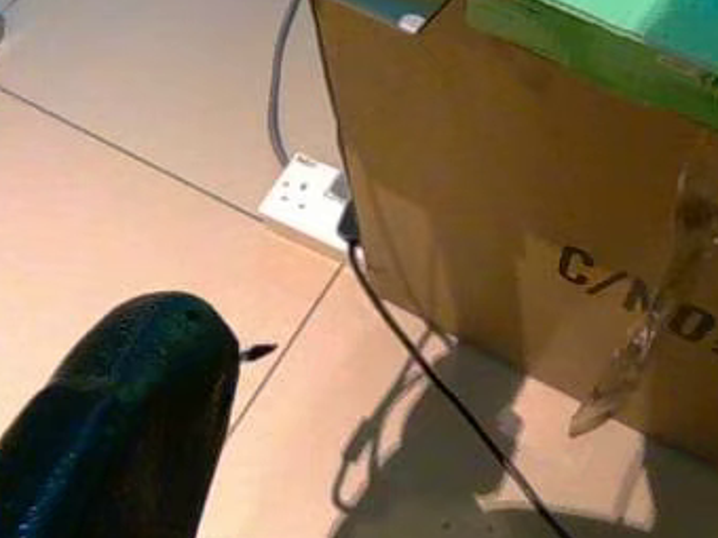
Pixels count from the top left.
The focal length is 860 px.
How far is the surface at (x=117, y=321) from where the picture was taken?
The surface at (x=117, y=321) sits about 0.089 meters away.
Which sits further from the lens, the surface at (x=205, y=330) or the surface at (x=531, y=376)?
The surface at (x=531, y=376), by depth.
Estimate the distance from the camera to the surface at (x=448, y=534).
I'd estimate 0.738 meters.
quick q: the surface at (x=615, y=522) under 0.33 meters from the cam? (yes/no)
No.
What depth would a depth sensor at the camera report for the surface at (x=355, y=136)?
Its depth is about 0.584 meters.
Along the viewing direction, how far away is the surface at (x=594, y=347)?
The surface at (x=594, y=347) sits about 0.651 meters away.
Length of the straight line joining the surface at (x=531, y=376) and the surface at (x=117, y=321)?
About 0.724 meters, straight-line.
